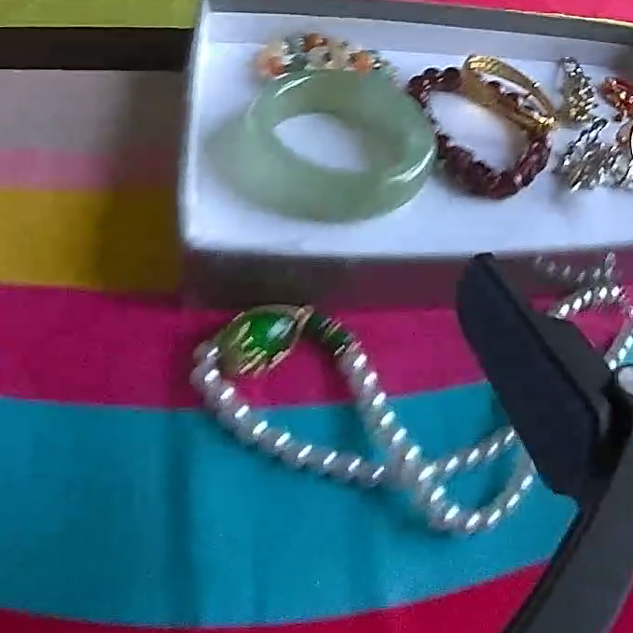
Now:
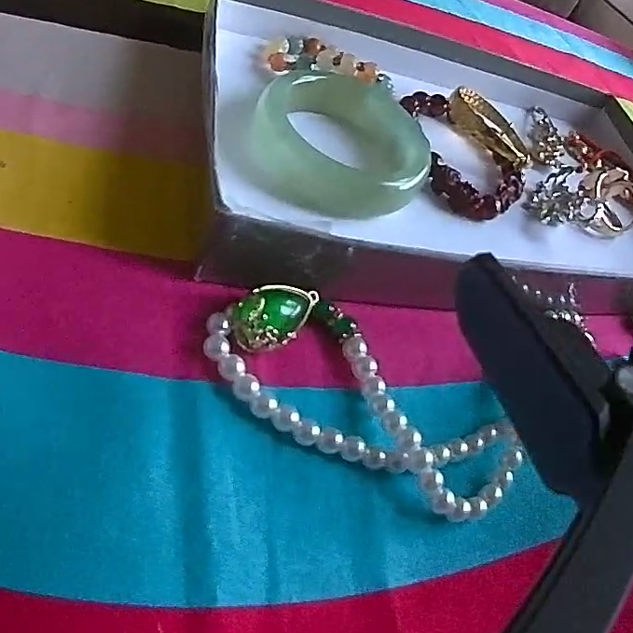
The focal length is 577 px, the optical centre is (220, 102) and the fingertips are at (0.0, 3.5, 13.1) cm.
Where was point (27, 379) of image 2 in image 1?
[23, 422]
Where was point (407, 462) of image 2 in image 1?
[401, 479]
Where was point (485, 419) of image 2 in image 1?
[500, 422]
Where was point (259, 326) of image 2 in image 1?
[247, 349]
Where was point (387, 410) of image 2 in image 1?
[383, 424]
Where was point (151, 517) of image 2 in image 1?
[139, 544]
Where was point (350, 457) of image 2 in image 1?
[342, 476]
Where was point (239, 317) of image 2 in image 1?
[226, 343]
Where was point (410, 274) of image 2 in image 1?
[413, 277]
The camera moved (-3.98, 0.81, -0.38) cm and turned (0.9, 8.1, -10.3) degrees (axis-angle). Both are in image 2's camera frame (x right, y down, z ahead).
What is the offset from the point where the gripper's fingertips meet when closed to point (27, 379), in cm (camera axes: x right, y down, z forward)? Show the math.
In image 1: (23, 422)
Lens distortion: too large to triangulate
Depth ≈ 13.3 cm
Right of the camera ≈ -5.1 cm
Down from the camera ≈ 7.3 cm
Offset = (right, down, depth) − fingertips = (-5.1, 7.3, 13.3) − (0.0, 3.5, 13.1) = (-5.1, 3.8, 0.2) cm
Would the fingertips close on that exact spot? no
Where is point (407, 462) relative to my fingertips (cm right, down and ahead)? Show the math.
In image 1: (401, 479)
Lens distortion: too large to triangulate
Depth ≈ 13.1 cm
Right of the camera ≈ 5.2 cm
Down from the camera ≈ 10.0 cm
Offset = (right, down, depth) − fingertips = (5.2, 10.0, 13.1) − (0.0, 3.5, 13.1) = (5.2, 6.5, 0.0) cm
Would the fingertips close on that exact spot? no
